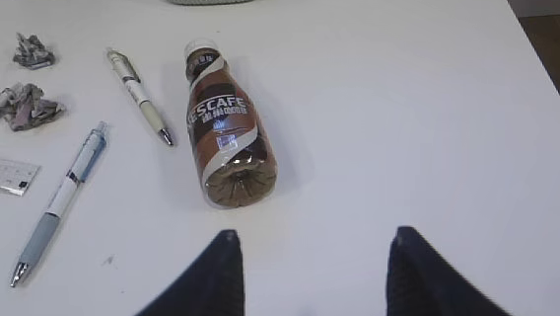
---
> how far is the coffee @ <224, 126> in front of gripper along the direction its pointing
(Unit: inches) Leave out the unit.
9.1
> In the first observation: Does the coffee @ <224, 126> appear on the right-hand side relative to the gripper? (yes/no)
no
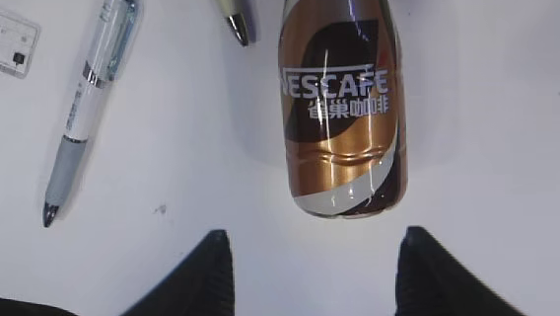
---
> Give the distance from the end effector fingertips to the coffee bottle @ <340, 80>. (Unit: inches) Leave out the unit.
3.7
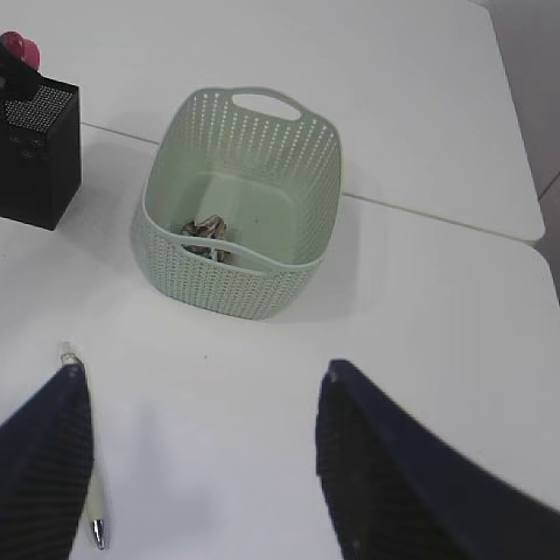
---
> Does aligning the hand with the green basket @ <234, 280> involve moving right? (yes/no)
yes
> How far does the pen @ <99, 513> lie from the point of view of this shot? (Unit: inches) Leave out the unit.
14.2
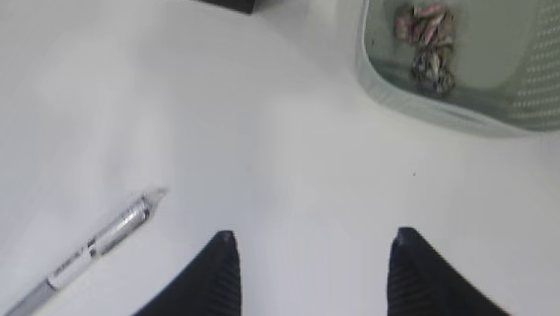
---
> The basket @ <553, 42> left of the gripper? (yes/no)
no
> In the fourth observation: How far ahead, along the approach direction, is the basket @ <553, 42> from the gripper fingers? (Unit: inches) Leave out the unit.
10.0
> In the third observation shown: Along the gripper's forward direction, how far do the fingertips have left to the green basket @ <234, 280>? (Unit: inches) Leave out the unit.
11.3
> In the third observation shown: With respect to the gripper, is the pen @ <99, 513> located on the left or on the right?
left
